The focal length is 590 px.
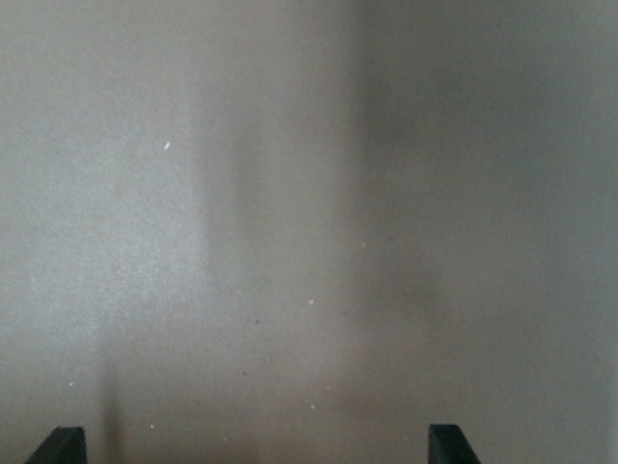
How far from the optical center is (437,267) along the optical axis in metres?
0.300

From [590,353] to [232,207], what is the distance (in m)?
0.202

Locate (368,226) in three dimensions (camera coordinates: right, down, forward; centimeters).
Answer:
(2.9, -0.3, 29.4)

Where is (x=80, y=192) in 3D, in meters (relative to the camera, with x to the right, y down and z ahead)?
(-0.112, -0.020, 0.280)

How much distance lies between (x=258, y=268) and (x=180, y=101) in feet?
0.295

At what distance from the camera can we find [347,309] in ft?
0.981

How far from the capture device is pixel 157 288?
0.949ft

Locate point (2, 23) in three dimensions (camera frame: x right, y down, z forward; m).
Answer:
(-0.144, -0.098, 0.266)

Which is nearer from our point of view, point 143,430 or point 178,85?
point 178,85

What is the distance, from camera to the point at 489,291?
304mm

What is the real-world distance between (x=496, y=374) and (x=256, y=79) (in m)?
0.195

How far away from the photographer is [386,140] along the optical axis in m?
0.289

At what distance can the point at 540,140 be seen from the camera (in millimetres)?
296

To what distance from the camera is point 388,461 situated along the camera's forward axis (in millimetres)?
312

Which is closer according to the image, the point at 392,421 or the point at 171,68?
the point at 171,68

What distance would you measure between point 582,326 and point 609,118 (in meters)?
0.107

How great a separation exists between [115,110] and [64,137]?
2.8 centimetres

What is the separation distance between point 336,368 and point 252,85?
0.149 meters

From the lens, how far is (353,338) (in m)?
0.301

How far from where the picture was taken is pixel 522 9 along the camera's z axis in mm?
286
